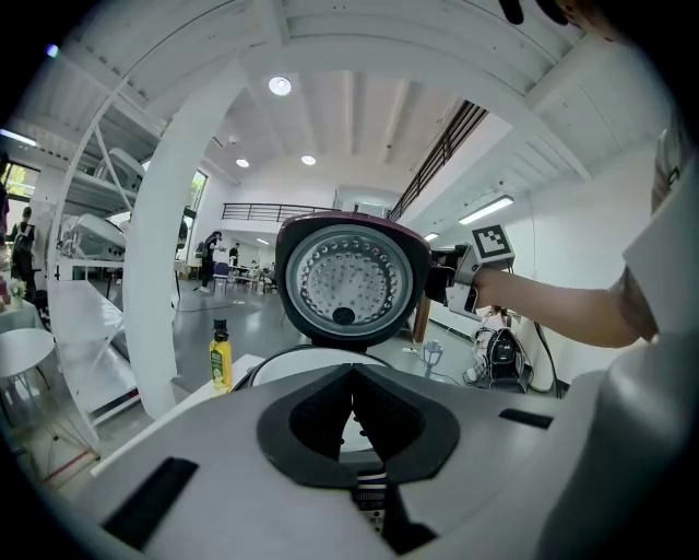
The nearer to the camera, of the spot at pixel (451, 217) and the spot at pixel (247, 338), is the spot at pixel (247, 338).
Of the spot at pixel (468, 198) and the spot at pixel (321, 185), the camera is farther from the spot at pixel (321, 185).
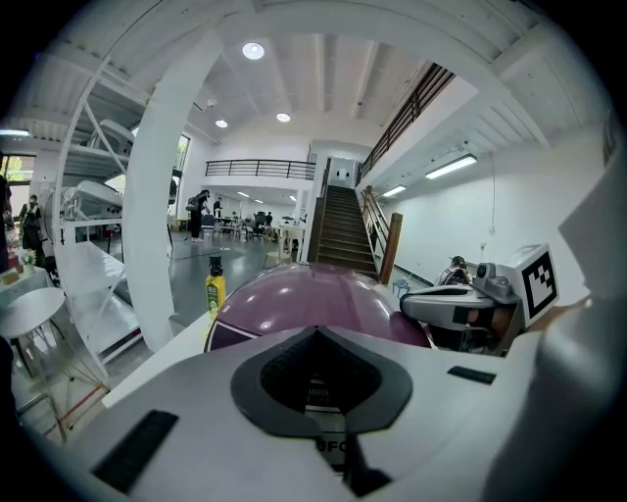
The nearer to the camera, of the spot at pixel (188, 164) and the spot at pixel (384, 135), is the spot at pixel (384, 135).
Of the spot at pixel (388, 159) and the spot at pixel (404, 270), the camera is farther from the spot at pixel (404, 270).
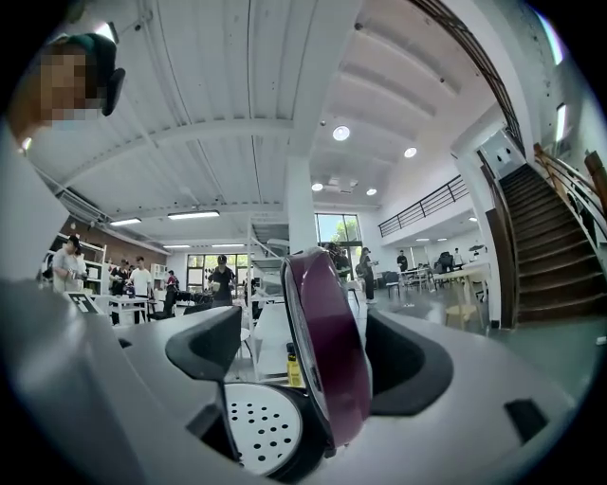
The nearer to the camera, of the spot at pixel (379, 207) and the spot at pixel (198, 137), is the spot at pixel (198, 137).
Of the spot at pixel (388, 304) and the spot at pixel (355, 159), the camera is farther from the spot at pixel (355, 159).
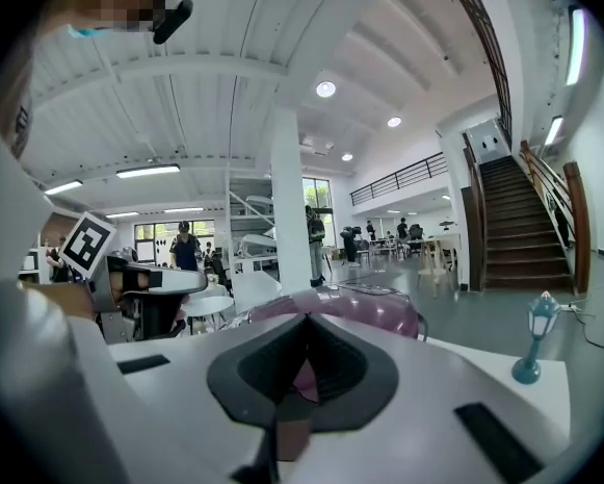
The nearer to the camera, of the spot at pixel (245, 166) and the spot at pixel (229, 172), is the spot at pixel (229, 172).
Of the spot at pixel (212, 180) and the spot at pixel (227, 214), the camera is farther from the spot at pixel (212, 180).
